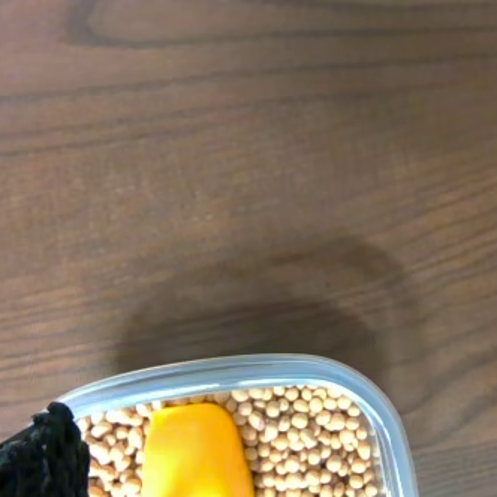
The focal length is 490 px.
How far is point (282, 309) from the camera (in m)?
0.257
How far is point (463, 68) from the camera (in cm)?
25.8
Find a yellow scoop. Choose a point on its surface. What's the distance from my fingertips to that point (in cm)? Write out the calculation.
Where the fingertips would meet: pixel (310, 445), depth ~ 9.5 cm
Yellow scoop: pixel (198, 479), depth ~ 17.9 cm
Forward = object depth - fingertip depth = 17.9 - 9.5 = 8.4 cm
Right of the fingertips ~ -4.2 cm
Down from the fingertips ~ 4.4 cm
Distance = sqrt(forward**2 + right**2 + down**2) = sqrt(8.4**2 + (-4.2)**2 + 4.4**2) = 10.4 cm
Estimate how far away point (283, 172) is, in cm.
25.8
